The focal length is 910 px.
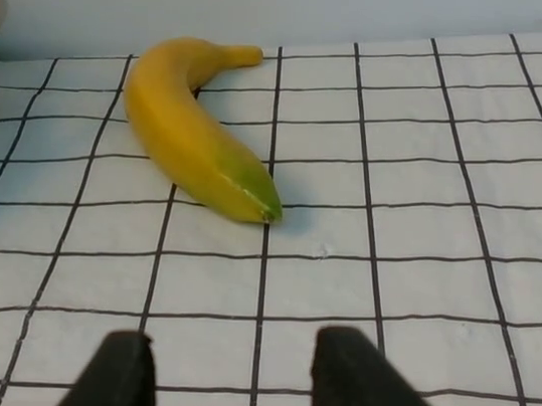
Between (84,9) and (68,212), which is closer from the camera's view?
(68,212)

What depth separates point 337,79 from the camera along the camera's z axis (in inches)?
21.65

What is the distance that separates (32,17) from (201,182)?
8.50 inches

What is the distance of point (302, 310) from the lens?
380mm

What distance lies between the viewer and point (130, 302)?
15.26 inches

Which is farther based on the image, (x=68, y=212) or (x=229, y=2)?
(x=229, y=2)

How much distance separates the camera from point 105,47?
589 mm

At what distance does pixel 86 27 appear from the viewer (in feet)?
1.899

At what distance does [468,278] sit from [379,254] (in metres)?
0.039

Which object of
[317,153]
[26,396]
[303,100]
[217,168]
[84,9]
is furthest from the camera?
[84,9]

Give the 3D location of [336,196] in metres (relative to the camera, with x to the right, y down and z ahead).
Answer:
(0.032, -0.003, 0.447)

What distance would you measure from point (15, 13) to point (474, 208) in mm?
317

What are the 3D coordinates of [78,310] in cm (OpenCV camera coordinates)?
(-8.2, 4.6, 38.5)

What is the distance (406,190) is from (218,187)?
0.305 ft

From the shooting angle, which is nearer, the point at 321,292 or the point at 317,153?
the point at 321,292

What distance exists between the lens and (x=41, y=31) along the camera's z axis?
57.9 centimetres

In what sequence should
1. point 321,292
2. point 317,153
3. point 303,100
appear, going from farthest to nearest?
point 303,100, point 317,153, point 321,292

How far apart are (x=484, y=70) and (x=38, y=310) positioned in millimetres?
305

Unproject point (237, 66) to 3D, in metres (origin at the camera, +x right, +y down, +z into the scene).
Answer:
(-0.021, -0.086, 0.570)

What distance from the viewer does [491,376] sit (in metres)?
0.346

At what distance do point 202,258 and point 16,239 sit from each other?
0.303ft

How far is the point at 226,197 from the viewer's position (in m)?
0.423

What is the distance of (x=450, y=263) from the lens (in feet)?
1.312
